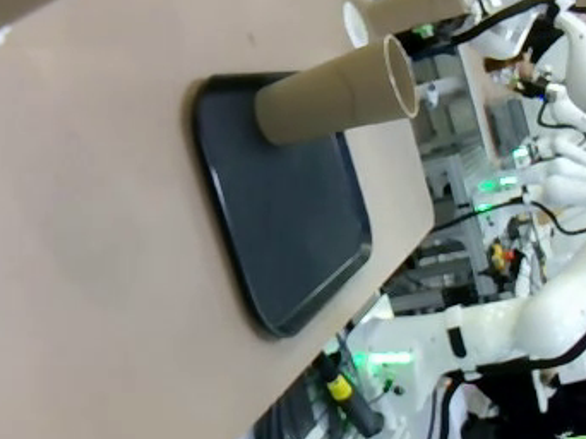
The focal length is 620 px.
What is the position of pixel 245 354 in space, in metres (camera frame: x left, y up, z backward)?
(0.043, -0.120, -0.554)

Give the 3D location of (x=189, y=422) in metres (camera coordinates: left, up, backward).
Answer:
(0.082, -0.156, -0.464)

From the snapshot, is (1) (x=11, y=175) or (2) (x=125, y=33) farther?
(2) (x=125, y=33)

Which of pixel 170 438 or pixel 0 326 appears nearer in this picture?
pixel 0 326

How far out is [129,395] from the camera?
1.369 feet

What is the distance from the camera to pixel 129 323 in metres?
0.44

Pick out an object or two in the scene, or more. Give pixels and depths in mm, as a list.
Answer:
- tray (288, 203): 689 mm

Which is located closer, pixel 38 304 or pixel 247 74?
pixel 38 304

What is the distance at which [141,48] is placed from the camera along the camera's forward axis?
51.5 centimetres

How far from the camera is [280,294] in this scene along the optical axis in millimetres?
630

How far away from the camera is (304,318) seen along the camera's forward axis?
0.64 m

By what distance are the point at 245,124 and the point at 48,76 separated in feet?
0.85

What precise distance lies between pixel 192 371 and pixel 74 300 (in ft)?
0.42

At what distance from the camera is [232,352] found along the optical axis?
539mm

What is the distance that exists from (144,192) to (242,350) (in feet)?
0.56

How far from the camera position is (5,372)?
33.4 cm

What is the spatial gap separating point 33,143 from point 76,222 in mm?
61

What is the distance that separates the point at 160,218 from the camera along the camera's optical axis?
1.617 ft
